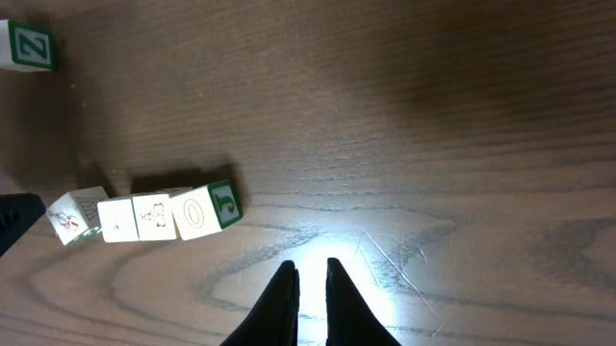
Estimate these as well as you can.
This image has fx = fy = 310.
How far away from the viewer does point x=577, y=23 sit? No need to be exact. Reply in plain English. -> It's about 16 centimetres away.
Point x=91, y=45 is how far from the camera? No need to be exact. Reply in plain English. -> 24 centimetres from the camera.
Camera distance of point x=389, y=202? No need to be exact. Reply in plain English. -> 19 centimetres from the camera.
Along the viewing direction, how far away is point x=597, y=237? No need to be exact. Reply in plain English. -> Looks like 17 centimetres.
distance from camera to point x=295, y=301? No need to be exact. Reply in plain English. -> Depth: 8 centimetres.
